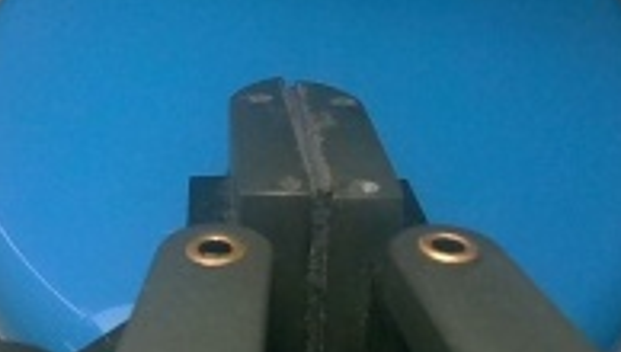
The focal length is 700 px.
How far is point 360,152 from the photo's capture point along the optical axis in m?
0.088

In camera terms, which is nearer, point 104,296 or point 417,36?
point 104,296

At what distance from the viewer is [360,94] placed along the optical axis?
126 mm

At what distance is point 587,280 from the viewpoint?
0.373ft

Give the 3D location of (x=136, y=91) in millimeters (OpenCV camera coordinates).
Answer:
(-32, -16, 124)

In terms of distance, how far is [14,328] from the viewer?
108mm

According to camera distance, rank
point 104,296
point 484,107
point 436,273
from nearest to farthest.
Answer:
point 436,273 < point 104,296 < point 484,107

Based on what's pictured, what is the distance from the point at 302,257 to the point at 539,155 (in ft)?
0.197

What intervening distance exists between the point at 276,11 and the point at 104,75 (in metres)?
0.036

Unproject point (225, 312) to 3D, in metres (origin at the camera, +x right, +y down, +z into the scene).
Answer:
(-0.008, 0.012, 0.062)

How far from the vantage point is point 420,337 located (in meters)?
0.066

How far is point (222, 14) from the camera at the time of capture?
0.134 metres

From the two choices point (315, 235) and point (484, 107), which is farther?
point (484, 107)

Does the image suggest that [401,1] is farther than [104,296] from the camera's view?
Yes

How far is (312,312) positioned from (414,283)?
1.7cm

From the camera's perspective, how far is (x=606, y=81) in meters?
0.132

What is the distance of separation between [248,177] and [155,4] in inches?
2.64

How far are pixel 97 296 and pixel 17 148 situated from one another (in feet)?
0.105

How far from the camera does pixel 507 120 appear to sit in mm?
126

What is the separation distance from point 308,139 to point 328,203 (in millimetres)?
14

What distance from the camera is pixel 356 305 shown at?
3.17 inches

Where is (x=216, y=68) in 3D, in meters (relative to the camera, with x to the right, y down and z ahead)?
(-0.018, -0.020, 0.127)

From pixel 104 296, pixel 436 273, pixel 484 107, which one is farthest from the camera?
pixel 484 107
